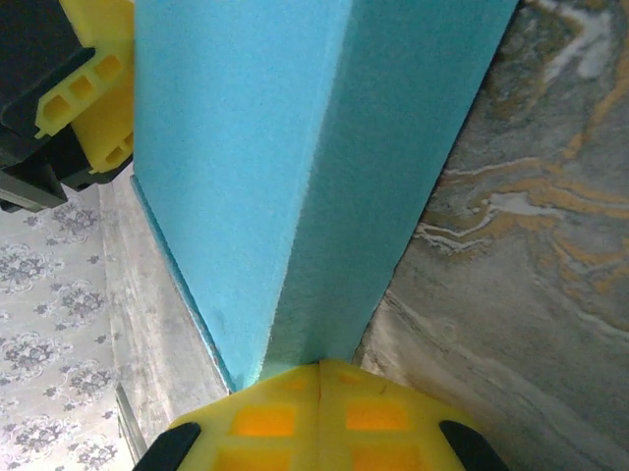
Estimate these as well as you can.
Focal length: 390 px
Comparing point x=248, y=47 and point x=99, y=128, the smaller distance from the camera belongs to point x=248, y=47.
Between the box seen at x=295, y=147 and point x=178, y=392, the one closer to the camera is the box seen at x=295, y=147.
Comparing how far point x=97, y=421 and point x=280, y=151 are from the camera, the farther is point x=97, y=421.
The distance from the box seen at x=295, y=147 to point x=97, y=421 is 647 millimeters.
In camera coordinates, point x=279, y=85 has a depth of 65 millimeters.
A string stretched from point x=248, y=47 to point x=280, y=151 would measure 23 millimeters.
